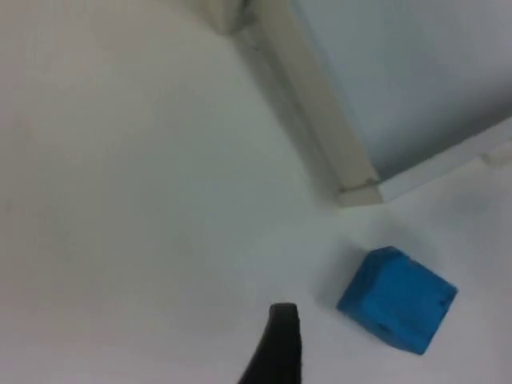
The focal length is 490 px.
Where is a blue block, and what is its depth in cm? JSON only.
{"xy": [395, 298], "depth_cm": 30.0}
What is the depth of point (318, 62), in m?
0.382
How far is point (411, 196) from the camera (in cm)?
36.8
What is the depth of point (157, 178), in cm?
35.6
